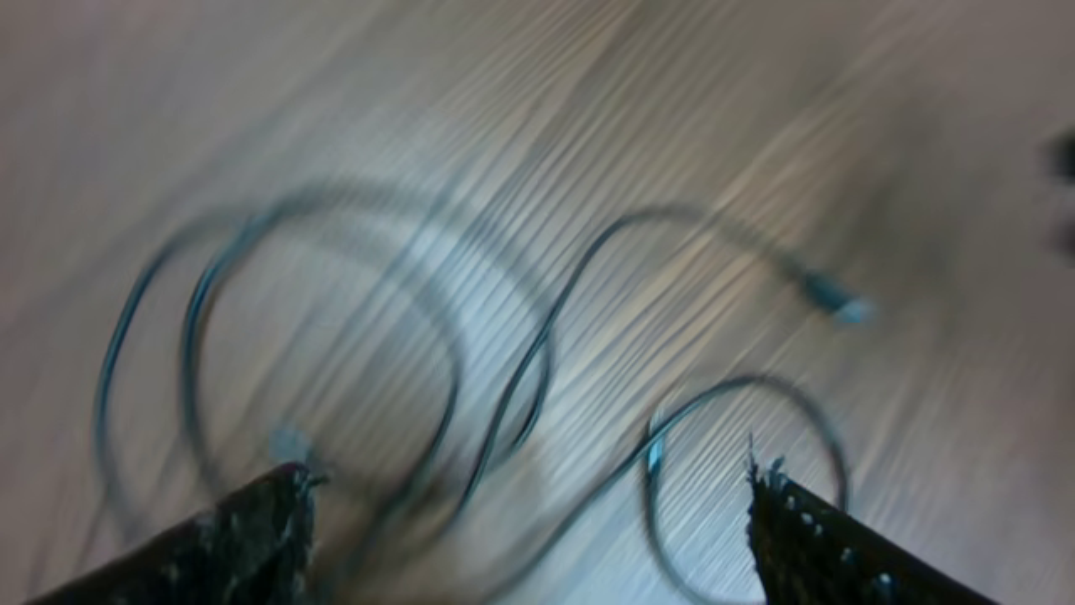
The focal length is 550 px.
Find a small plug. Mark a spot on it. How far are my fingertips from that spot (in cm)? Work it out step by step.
Where the fingertips would meet: pixel (533, 496), depth ≈ 9.5 cm
Small plug: pixel (852, 310), depth ≈ 33.7 cm
Ahead = object depth - fingertip depth = 33.7 - 9.5 = 24.2 cm
Right of the fingertips ≈ 19.5 cm
Down from the fingertips ≈ -3.0 cm
Total distance = √(ahead² + right² + down²) = √(24.2² + 19.5² + (-3.0)²) = 31.2 cm
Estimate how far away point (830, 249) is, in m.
0.34
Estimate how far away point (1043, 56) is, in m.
0.39
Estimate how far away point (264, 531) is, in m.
0.08
